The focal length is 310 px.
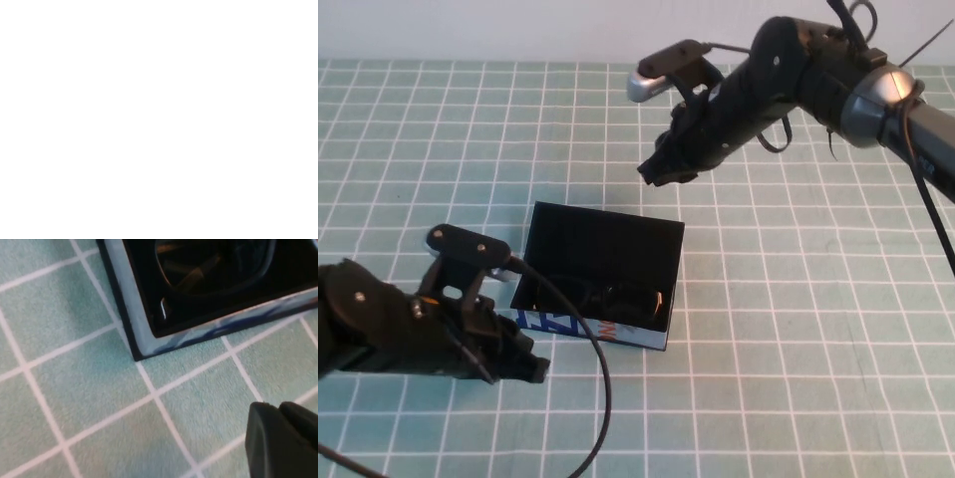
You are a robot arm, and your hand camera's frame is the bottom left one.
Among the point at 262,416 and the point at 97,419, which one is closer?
the point at 262,416

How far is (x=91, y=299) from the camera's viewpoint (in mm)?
157

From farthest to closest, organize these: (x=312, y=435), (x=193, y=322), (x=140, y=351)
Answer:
(x=140, y=351), (x=193, y=322), (x=312, y=435)

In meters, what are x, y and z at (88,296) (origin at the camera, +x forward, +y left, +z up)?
(0.157, 0.035, 0.031)

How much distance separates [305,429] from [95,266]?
12.4cm

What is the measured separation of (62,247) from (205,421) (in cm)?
11.4

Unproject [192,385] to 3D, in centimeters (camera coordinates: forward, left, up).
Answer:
(15.7, -1.7, -1.4)

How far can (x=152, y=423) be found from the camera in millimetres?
148

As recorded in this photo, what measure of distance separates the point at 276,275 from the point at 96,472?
0.12 metres

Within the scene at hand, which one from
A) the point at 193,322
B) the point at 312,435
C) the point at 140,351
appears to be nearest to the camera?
the point at 312,435

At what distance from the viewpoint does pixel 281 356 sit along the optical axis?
0.17m

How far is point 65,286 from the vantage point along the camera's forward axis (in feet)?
0.51

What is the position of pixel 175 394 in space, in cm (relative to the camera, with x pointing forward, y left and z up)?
(15.4, -0.8, -1.8)

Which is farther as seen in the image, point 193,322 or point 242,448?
point 242,448

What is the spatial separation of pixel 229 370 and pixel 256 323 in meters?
0.03

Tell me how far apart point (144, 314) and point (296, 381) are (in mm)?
95

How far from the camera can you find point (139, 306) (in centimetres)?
13.0

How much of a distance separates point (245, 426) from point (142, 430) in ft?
0.17

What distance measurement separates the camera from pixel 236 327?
16.1 cm

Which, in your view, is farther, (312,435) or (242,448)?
(242,448)

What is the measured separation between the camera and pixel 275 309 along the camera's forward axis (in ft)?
0.51

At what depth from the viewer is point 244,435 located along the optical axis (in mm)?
156

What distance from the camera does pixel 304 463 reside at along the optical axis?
69 millimetres
